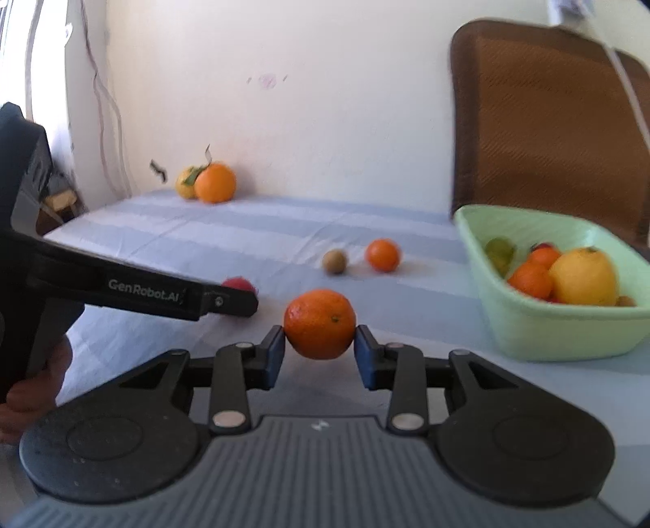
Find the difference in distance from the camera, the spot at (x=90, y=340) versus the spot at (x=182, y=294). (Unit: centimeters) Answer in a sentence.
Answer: The additional distance from the camera to the spot at (x=90, y=340), beyond the spot at (x=182, y=294), is 6.8 cm.
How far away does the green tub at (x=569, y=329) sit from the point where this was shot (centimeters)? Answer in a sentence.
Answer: In this image, the depth of the green tub at (x=569, y=329) is roughly 11.6 cm.
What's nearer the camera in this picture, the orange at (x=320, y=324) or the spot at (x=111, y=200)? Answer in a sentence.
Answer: Of the orange at (x=320, y=324) and the spot at (x=111, y=200), the one in front from the camera's view is the orange at (x=320, y=324).
